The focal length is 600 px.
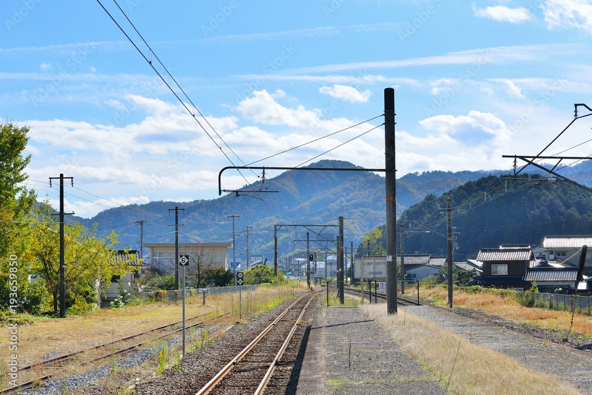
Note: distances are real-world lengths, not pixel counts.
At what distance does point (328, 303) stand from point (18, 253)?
22291 millimetres

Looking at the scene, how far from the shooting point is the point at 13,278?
99.5 ft

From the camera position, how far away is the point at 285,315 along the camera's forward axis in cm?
3528

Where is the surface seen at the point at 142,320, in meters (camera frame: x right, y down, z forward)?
(-8.46, 6.75, 32.97)

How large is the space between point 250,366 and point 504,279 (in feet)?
189

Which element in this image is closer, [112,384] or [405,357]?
[112,384]

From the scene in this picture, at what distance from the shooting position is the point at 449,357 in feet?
45.8

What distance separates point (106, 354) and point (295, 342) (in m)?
6.59

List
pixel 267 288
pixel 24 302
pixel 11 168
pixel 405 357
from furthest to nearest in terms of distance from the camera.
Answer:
pixel 267 288 → pixel 24 302 → pixel 11 168 → pixel 405 357

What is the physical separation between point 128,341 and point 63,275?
49.6ft

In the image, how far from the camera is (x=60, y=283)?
34.8 m

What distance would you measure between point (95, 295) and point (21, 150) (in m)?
14.5

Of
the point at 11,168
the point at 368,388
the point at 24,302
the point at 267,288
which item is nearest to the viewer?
the point at 368,388

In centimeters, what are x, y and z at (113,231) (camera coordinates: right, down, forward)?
(-1325, 250, 4356)

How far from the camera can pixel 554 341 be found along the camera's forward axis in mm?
19875

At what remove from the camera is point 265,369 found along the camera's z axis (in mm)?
15570

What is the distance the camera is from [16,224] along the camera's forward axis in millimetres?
29125

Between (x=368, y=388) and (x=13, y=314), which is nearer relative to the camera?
(x=368, y=388)

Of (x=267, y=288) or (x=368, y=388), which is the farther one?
(x=267, y=288)

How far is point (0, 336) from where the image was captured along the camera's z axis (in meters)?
23.2

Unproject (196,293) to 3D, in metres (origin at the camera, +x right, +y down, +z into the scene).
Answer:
(-8.30, 7.98, 49.81)

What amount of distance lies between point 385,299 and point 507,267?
2734 centimetres

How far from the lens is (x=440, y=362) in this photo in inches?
533
